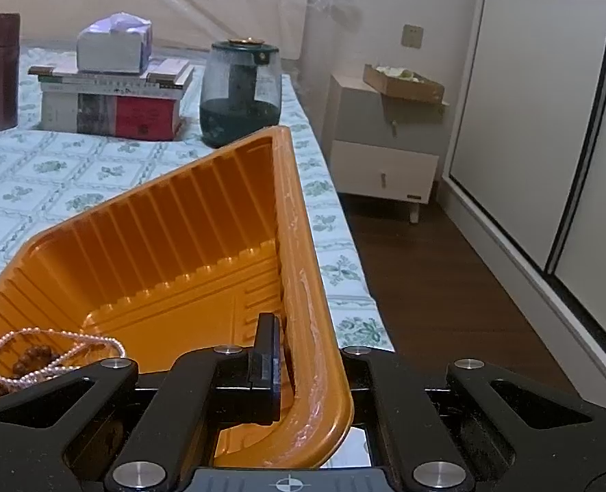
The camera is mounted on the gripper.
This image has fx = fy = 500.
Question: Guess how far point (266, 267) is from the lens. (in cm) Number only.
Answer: 27.6

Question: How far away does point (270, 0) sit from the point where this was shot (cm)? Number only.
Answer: 170.6

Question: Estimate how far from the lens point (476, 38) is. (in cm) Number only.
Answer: 184.6

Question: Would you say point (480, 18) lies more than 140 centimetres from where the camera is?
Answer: Yes

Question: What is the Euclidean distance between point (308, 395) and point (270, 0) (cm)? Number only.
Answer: 185.9

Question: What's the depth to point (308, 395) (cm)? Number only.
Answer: 9.3

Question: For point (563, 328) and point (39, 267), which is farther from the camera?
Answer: point (563, 328)

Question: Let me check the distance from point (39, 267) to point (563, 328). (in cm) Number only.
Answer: 123.8

